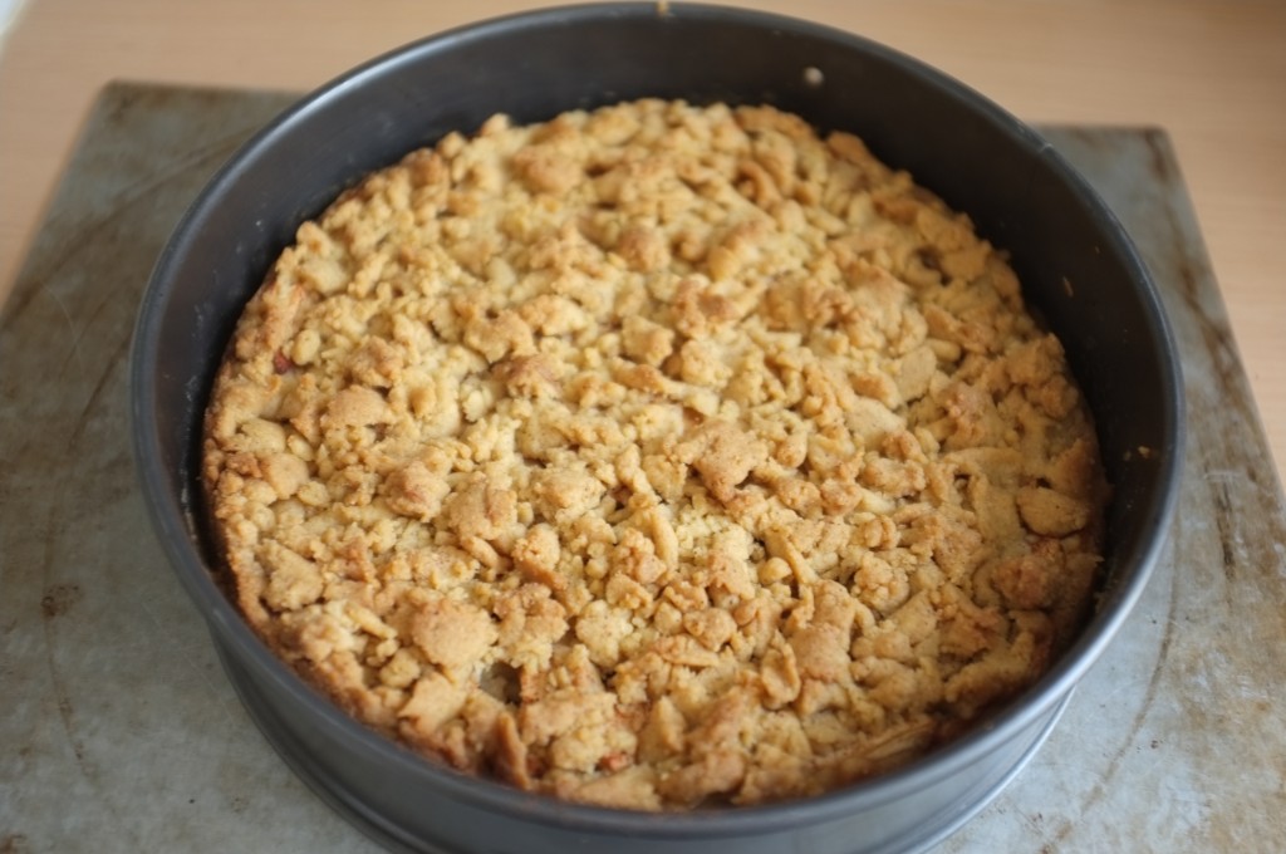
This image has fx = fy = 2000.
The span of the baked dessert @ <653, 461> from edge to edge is 9 inches.
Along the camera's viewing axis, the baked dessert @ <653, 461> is 21 inches out.
